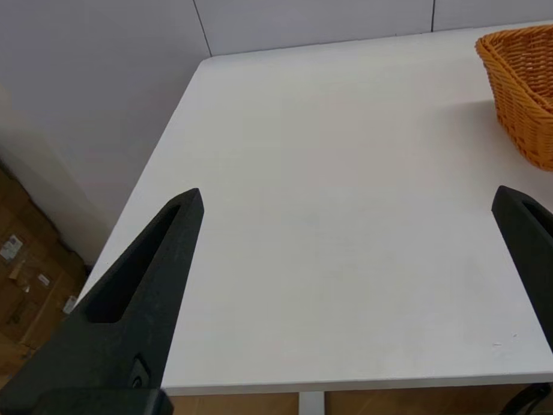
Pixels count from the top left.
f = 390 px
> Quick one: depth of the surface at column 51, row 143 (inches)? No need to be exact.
35 in
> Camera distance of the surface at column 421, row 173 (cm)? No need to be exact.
41 cm
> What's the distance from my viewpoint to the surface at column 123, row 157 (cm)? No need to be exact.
90 cm
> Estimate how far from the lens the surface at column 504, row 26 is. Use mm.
626 mm
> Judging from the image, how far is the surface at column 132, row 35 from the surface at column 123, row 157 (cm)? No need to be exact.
29 cm
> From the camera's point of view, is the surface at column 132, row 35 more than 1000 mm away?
no
